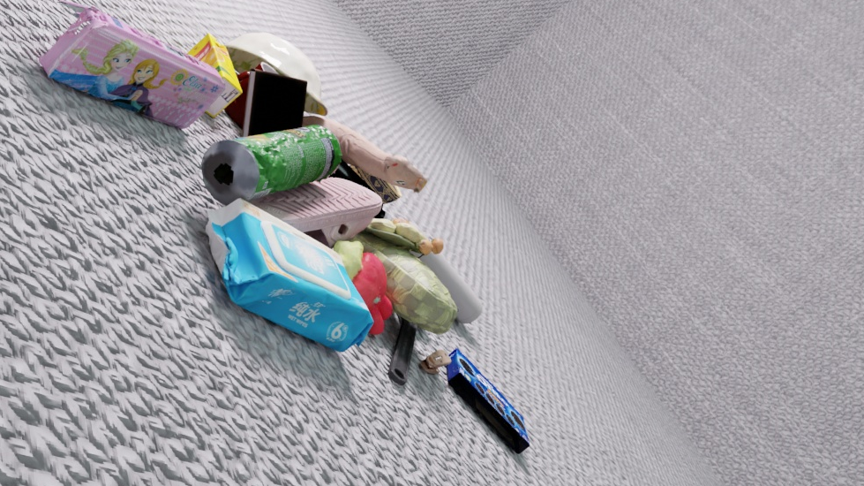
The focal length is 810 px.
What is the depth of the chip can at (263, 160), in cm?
93.7
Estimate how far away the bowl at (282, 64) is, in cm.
131.6
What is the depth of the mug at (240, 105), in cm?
118.8
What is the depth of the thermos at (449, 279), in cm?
132.9
